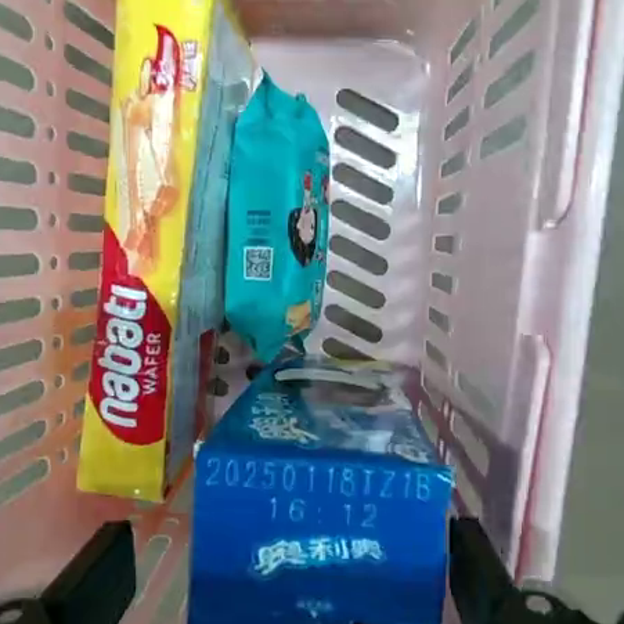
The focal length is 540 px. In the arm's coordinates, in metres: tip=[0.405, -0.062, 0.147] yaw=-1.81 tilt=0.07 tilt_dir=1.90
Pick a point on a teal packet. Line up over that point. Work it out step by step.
Teal packet: pixel (278, 183)
Spot straight below the gripper: (296, 522)
Gap right in the picture ≈ -0.016 m
Gap up in the picture ≈ 0.106 m
Picture right, in the arm's axes = (cos(yaw), sin(yaw)) = (cos(-1.81), sin(-1.81)) = (-0.237, -0.972)
Picture up, in the arm's axes = (-sin(yaw), cos(yaw)) = (0.972, -0.237)
Move = gap right · picture right + gap up · picture up = -0.016 · (-0.237, -0.972) + 0.106 · (0.972, -0.237) = (0.107, -0.010) m
Target = tip + move = (0.405, -0.062) + (0.107, -0.010) = (0.512, -0.072) m
Length of the move = √(0.107² + (-0.010)²) = 0.107 m
Lined up already (within 0.02 m)? 0.107 ≥ 0.02, so no
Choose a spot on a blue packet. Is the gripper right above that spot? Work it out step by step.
Blue packet: pixel (325, 487)
Spot straight below the gripper: (296, 522)
Gap right in the picture ≈ 0.011 m
Gap up in the picture ≈ 0.026 m
Picture right, in the arm's axes = (cos(yaw), sin(yaw)) = (cos(-1.81), sin(-1.81)) = (-0.237, -0.972)
Picture up, in the arm's axes = (-sin(yaw), cos(yaw)) = (0.972, -0.237)
Move = gap right · picture right + gap up · picture up = 0.011 · (-0.237, -0.972) + 0.026 · (0.972, -0.237) = (0.023, -0.017) m
Target = tip + move = (0.405, -0.062) + (0.023, -0.017) = (0.428, -0.079) m
Length of the move = √(0.023² + (-0.017)²) = 0.029 m
Lined up (within 0.02 m)? 0.029 ≥ 0.02, so no
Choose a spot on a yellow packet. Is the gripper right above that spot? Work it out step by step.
Yellow packet: pixel (180, 49)
Spot straight below the gripper: (296, 522)
Gap right in the picture ≈ -0.042 m
Gap up in the picture ≈ 0.145 m
Picture right, in the arm's axes = (cos(yaw), sin(yaw)) = (cos(-1.81), sin(-1.81)) = (-0.237, -0.972)
Picture up, in the arm's axes = (-sin(yaw), cos(yaw)) = (0.972, -0.237)
Move = gap right · picture right + gap up · picture up = -0.042 · (-0.237, -0.972) + 0.145 · (0.972, -0.237) = (0.151, 0.006) m
Target = tip + move = (0.405, -0.062) + (0.151, 0.006) = (0.556, -0.056) m
Length of the move = √(0.151² + 0.006²) = 0.151 m
Lined up (within 0.02 m)? 0.151 ≥ 0.02, so no
